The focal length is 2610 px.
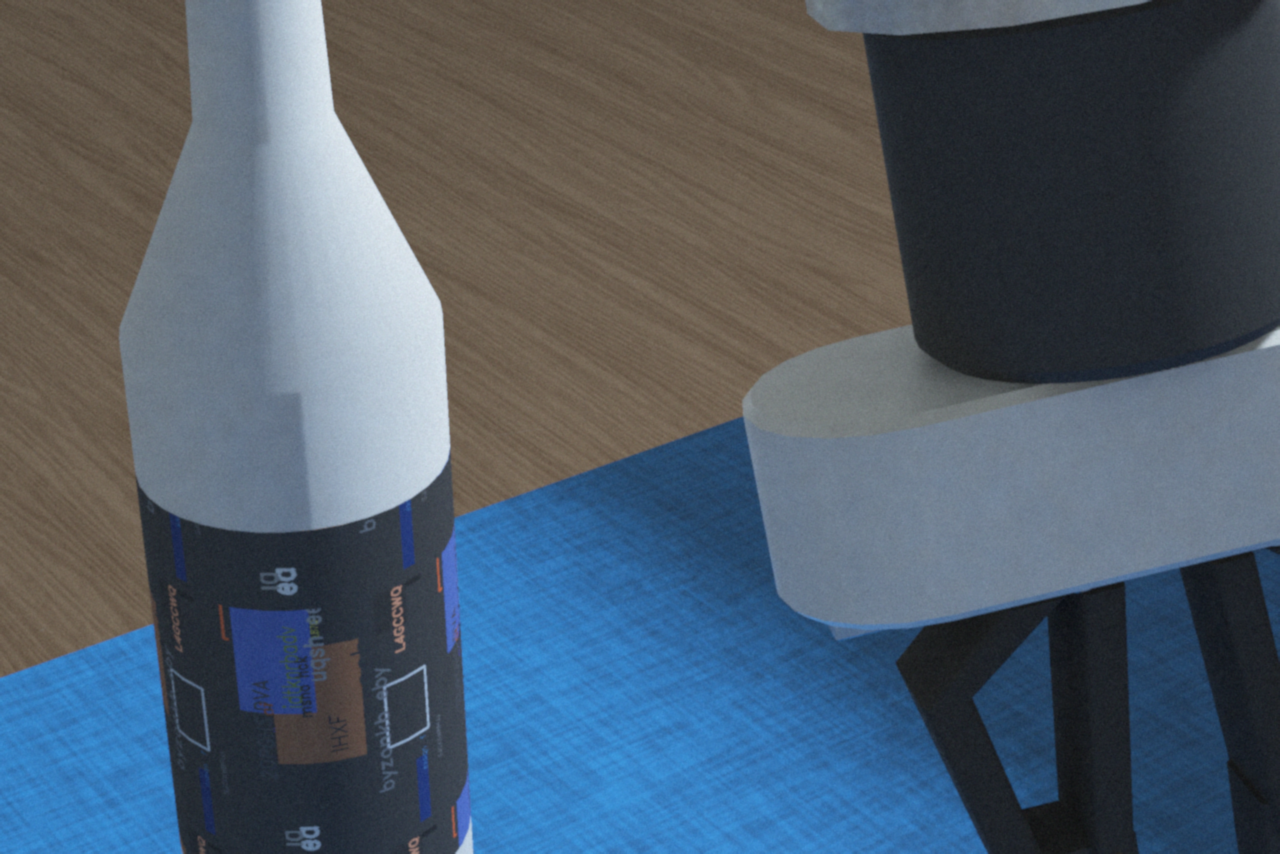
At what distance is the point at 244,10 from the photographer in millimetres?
566

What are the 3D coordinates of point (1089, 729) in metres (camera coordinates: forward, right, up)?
(0.455, 0.078, -0.053)

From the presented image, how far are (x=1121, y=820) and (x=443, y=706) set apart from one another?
0.232 m

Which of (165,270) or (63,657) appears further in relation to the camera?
(63,657)

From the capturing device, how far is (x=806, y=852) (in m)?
0.736

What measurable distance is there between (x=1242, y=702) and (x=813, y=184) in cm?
241.3

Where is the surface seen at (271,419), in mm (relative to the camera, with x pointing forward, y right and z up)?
(587, -83, 2)

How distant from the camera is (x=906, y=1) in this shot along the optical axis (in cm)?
39.8

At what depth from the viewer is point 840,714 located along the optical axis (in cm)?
79.6

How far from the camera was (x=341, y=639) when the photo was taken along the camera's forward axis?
2.025 feet

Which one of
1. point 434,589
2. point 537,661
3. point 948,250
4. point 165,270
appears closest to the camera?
point 948,250

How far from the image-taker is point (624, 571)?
872 millimetres

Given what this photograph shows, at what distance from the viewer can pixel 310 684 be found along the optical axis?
2.037 ft

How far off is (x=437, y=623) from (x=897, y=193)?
24.1 centimetres

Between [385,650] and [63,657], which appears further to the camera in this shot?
[63,657]

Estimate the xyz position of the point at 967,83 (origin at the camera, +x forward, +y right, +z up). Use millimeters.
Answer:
(406, 51, 54)

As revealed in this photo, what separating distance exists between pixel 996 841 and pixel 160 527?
0.790ft

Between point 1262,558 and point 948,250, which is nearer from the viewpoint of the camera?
point 948,250

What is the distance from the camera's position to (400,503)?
612 millimetres

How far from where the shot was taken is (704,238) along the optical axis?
272.7 centimetres

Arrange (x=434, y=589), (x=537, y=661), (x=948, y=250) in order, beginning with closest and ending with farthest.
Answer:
(x=948, y=250), (x=434, y=589), (x=537, y=661)

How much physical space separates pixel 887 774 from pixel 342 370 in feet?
0.839

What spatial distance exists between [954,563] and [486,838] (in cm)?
34.4
